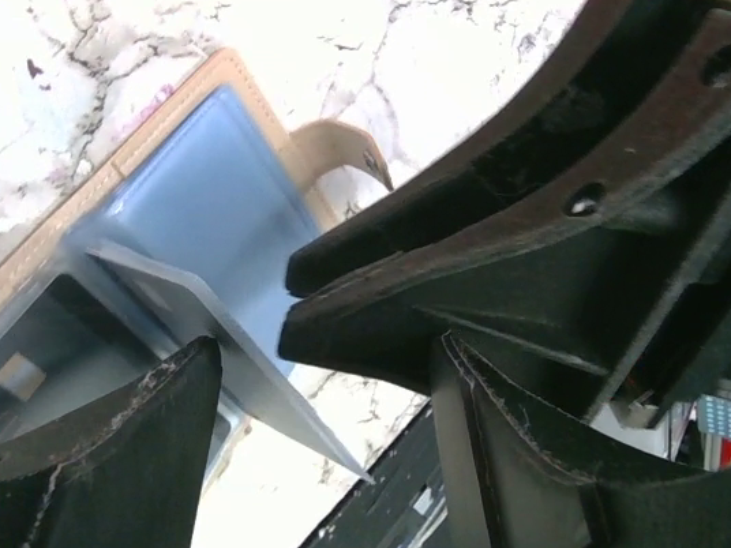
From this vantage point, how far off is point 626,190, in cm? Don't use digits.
eleven centimetres

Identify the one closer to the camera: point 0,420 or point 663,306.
point 663,306

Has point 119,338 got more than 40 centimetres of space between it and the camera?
no

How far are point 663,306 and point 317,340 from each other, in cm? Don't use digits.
eight centimetres

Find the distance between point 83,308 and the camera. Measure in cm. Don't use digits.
seventeen centimetres

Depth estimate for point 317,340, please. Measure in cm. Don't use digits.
fifteen centimetres

